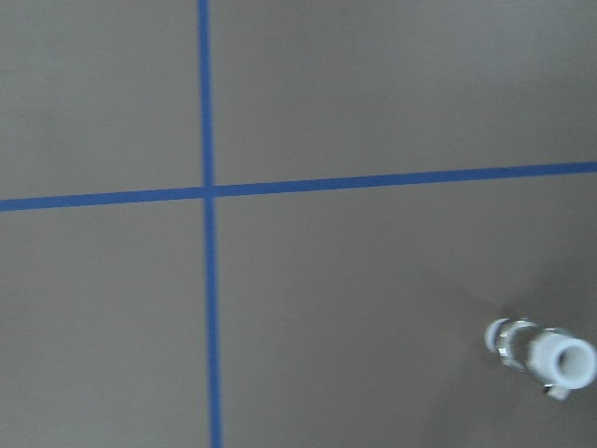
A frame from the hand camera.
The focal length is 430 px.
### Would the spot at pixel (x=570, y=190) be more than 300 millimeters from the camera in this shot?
Yes.

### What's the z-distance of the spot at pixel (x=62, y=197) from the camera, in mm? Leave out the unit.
390

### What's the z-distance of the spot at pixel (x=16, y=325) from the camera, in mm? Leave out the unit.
382

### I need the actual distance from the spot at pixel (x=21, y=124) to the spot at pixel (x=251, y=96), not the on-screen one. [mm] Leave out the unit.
211

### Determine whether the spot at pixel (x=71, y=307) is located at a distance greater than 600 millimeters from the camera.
No.

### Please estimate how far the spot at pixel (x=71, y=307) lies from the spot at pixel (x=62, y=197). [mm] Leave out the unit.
99

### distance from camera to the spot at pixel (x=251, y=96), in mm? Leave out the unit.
399

